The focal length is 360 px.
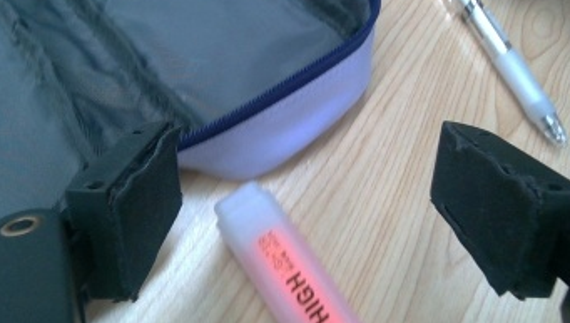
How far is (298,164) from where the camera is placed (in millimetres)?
165

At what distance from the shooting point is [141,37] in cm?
17.7

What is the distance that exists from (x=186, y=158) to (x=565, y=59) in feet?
0.69

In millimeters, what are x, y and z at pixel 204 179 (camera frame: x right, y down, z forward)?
(-35, 8, 160)

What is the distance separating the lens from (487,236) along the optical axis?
0.08 meters

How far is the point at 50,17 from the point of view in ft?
0.56

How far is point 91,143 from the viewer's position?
125 mm

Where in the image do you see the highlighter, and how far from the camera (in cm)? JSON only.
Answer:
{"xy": [298, 283], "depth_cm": 13.1}

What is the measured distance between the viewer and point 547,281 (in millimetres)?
76

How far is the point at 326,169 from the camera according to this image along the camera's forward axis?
16.5cm

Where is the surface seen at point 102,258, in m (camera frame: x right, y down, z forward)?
(-0.037, 0.020, 0.074)

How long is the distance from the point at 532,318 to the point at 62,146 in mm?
190

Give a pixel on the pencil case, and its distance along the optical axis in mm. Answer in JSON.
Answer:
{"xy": [206, 49], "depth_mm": 176}

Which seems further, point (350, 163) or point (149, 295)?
point (350, 163)

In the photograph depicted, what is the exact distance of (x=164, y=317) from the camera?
0.14 m

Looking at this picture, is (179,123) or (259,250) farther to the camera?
(179,123)

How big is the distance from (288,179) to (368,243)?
0.143 ft

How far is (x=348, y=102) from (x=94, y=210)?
0.12 meters

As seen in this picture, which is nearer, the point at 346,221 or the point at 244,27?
the point at 346,221
